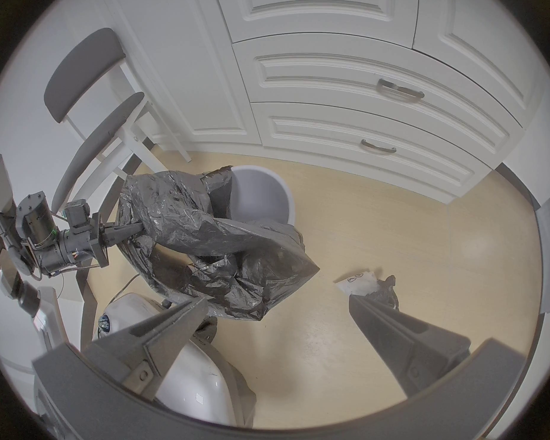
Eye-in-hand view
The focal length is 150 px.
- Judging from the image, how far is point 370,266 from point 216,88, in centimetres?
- 72.8 centimetres
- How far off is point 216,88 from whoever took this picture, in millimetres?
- 374 millimetres
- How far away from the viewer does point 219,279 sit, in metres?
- 0.217 metres
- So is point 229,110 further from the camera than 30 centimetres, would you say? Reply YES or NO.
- YES
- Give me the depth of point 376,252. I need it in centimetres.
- 42.4 centimetres
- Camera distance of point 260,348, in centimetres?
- 36.8 centimetres
